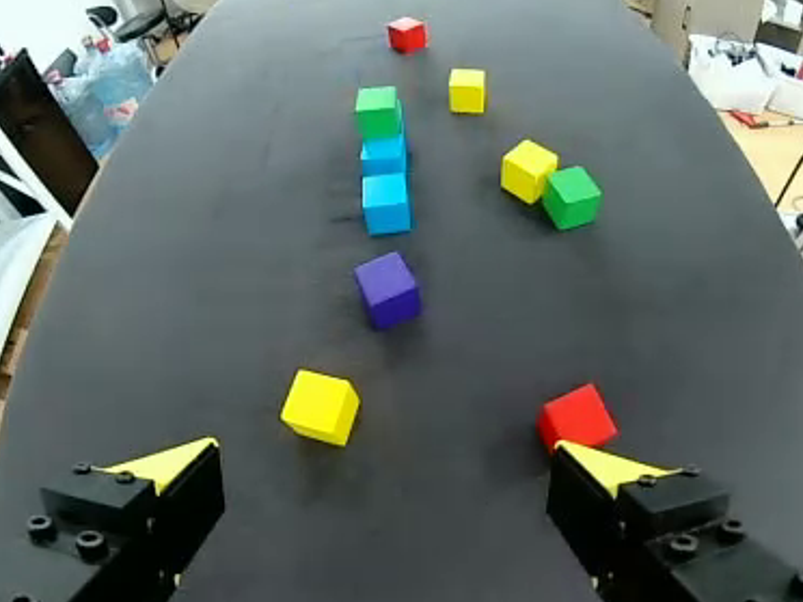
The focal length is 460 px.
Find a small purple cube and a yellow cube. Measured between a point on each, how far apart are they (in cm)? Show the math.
Small purple cube: pixel (389, 288), depth ≈ 26.5 cm
Yellow cube: pixel (322, 402), depth ≈ 23.1 cm
Difference across the image ≈ 6.9 cm
Depth difference = 26.5 - 23.1 = 3.4 cm
Total distance = sqrt(difference across the image^2 + depth difference^2) = sqrt(6.9^2 + 3.4^2) = 7.7 cm
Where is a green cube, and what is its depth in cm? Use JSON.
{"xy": [570, 197], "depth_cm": 28.5}
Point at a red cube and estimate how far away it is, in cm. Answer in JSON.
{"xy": [575, 417], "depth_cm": 20.8}
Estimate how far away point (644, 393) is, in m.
0.234
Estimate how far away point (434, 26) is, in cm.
50.3
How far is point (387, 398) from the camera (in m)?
0.258
